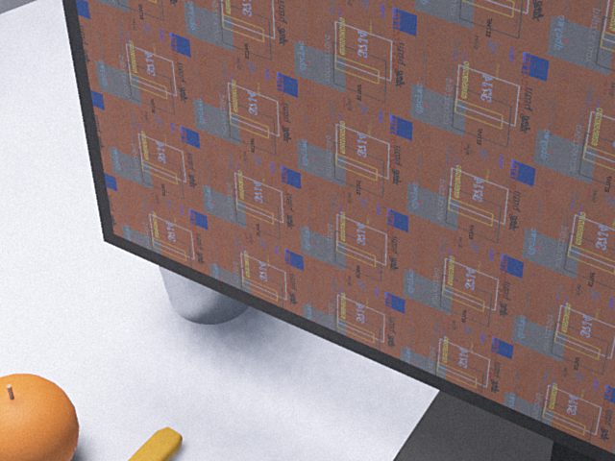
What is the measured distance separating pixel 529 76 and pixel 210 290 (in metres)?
0.33

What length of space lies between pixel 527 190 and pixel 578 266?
4.1cm

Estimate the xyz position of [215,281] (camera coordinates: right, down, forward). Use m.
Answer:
(-0.048, 0.027, 0.774)

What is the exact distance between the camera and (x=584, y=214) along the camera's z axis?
1.966 feet

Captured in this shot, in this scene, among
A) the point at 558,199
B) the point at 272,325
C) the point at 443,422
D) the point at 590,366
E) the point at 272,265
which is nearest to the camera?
the point at 558,199

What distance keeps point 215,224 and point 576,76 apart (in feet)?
0.79

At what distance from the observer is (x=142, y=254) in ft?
2.60

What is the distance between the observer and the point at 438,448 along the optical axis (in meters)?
0.80

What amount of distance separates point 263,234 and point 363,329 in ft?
0.22

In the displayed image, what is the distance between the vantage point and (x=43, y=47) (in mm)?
1057

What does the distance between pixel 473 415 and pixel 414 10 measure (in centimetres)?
30.6

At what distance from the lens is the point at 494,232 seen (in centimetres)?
63.5

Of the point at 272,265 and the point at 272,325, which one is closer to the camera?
the point at 272,265

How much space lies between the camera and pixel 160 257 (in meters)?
0.79

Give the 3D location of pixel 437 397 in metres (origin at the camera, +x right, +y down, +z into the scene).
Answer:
(0.072, 0.092, 0.822)

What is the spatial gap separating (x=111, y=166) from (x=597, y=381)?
0.871 feet

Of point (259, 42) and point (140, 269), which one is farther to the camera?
point (140, 269)

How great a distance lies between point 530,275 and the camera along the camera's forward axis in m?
0.64

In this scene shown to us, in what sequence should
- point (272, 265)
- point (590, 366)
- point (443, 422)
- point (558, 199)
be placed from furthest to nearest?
1. point (443, 422)
2. point (272, 265)
3. point (590, 366)
4. point (558, 199)

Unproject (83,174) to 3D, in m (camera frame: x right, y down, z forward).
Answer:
(-0.146, -0.036, 0.966)

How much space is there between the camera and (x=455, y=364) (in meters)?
0.71

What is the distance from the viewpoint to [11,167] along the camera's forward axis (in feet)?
3.19
